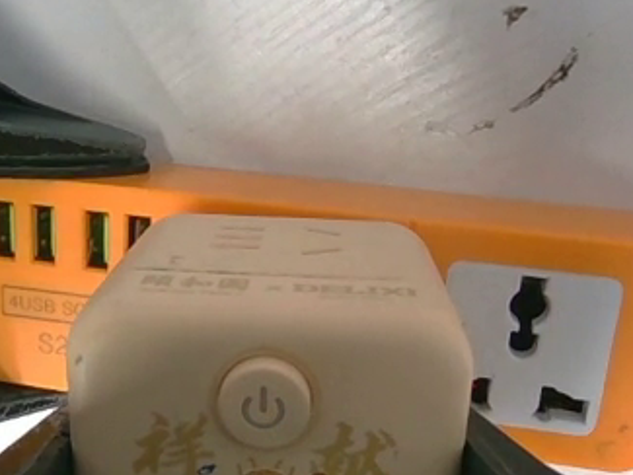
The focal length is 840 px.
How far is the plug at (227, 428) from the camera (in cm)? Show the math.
Actual size ≈ 5.3 cm
Endpoints: (71, 422), (464, 439)
Size in pixels = √((464 − 71)² + (439 − 422)²) = 393 px
Depth = focal length × actual size / size in pixels = 840 × 5.3 / 393 = 11.3 cm
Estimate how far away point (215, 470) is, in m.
0.113
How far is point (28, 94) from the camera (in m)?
0.209
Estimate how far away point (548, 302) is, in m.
0.168
